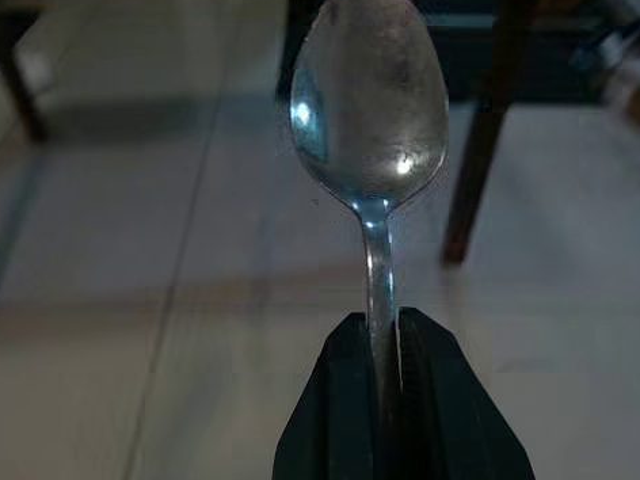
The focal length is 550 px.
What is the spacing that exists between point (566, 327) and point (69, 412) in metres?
0.86

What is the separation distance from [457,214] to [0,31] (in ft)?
3.51

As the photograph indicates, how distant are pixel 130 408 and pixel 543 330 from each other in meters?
0.72

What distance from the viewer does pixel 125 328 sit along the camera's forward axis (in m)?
0.98

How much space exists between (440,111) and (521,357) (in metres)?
0.89

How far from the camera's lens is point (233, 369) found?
92.0cm

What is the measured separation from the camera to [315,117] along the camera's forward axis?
5.17 inches

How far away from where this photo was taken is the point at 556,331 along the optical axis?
38.46 inches

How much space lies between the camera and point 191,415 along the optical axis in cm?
86.2

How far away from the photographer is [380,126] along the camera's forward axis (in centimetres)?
13.0

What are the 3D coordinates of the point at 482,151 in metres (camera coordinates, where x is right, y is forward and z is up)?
(0.262, 0.894, 0.143)

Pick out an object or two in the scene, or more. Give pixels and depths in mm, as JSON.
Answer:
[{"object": "metal spoon", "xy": [370, 80], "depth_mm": 130}]

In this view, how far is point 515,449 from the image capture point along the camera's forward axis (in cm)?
7.5

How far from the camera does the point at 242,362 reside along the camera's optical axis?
930 millimetres

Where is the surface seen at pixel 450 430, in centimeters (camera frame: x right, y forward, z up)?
(1.7, 7.1, -2.5)

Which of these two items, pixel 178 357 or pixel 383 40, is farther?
pixel 178 357

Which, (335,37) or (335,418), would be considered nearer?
(335,418)

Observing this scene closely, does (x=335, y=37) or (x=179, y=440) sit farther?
(x=179, y=440)
